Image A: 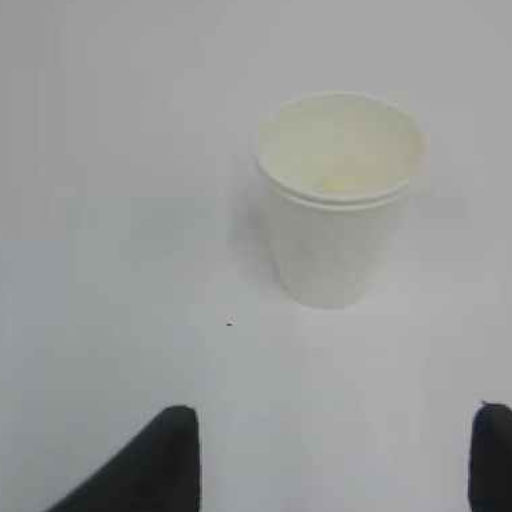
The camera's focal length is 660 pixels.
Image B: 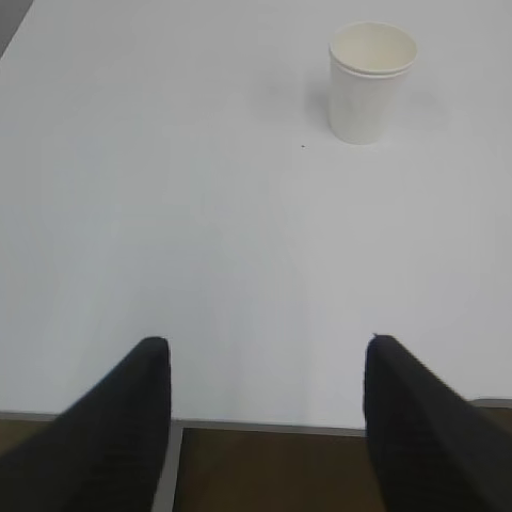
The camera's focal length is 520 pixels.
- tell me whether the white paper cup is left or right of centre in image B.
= right
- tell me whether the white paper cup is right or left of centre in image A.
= right
